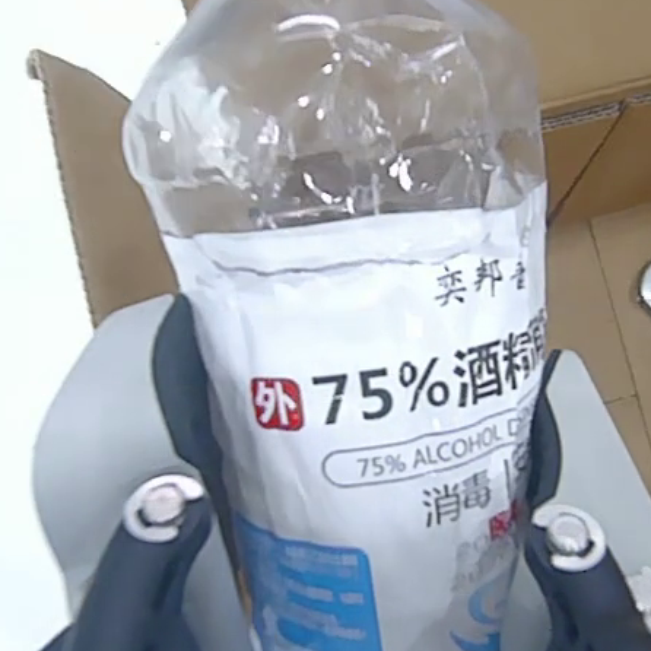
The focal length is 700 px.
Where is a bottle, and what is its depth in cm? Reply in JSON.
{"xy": [329, 171], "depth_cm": 8.9}
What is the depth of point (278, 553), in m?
0.11
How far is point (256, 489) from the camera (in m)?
0.11
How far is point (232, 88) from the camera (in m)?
0.09
